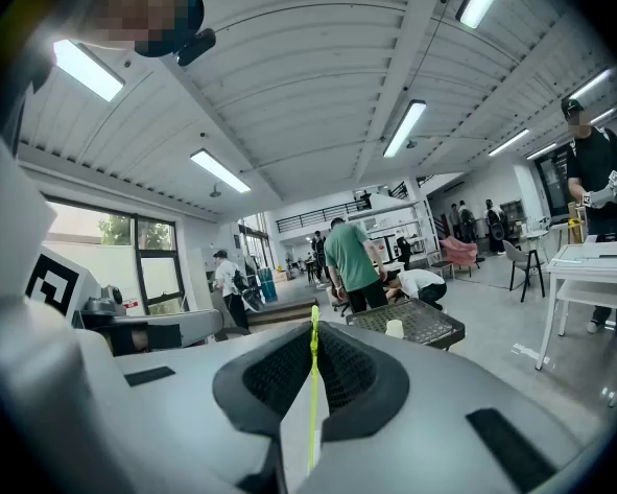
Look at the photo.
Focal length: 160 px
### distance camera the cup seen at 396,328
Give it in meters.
Around 0.71 m

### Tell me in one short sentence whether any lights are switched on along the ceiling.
Yes, several ceiling lights are on.

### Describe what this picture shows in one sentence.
A fisheye view over a grey gripper shows a large indoor workspace where people stand and crouch among tables and chairs, with windows on the left.

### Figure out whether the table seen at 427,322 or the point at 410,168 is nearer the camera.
The table seen at 427,322

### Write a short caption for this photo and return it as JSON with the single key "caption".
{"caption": "Wide-angle view past a gripper into a busy workshop with several people"}

